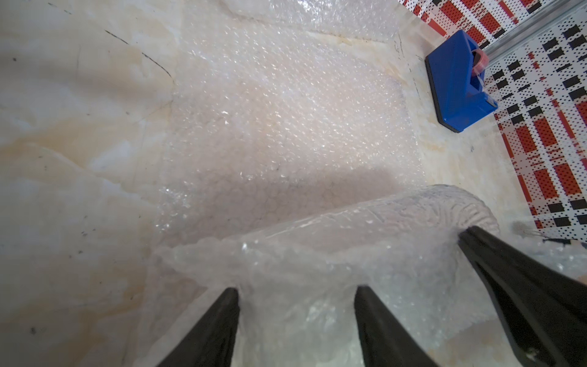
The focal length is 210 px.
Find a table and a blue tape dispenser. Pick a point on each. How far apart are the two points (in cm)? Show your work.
Table: at (63, 159), depth ≈ 11.4 cm
Blue tape dispenser: at (457, 83), depth ≈ 34.6 cm
Difference in the image plane ≈ 42.7 cm
Depth difference = 34.6 - 11.4 = 23.2 cm
Straight-line distance = sqrt(difference in the image plane^2 + depth difference^2) = sqrt(42.7^2 + 23.2^2) = 48.6 cm
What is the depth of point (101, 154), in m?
0.122
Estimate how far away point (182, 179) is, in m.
0.139
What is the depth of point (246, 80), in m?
0.186
